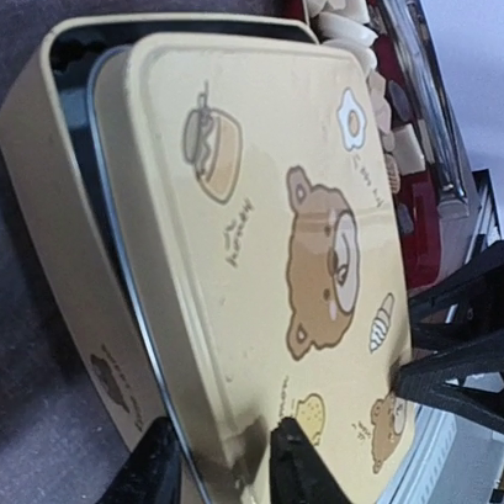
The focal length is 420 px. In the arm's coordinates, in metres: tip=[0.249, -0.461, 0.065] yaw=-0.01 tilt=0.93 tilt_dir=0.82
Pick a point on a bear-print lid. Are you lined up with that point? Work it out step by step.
Bear-print lid: at (244, 178)
Going straight down, the gripper lands at: (226, 436)
Offset right in the image ~ -0.008 m, ignoring height (the point only appears right of the landing spot because of the viewpoint)
Offset up in the image ~ 0.061 m
Image right, in the arm's axes = (cos(yaw), sin(yaw)) = (cos(-0.01), sin(-0.01)) = (1.000, -0.010)
Image up, in the arm's axes = (-sin(yaw), cos(yaw)) = (0.010, 1.000)
Move = offset right * image right + offset up * image up = -0.008 * (1.000, -0.010) + 0.061 * (0.010, 1.000) = (-0.007, 0.061) m
Goal = tip + move = (0.249, -0.461) + (-0.007, 0.061) = (0.242, -0.400) m
Distance to move = sqrt((-0.007)**2 + 0.061**2) = 0.061 m
Lined up (within 0.02 m)? 0.061 >= 0.02, so no
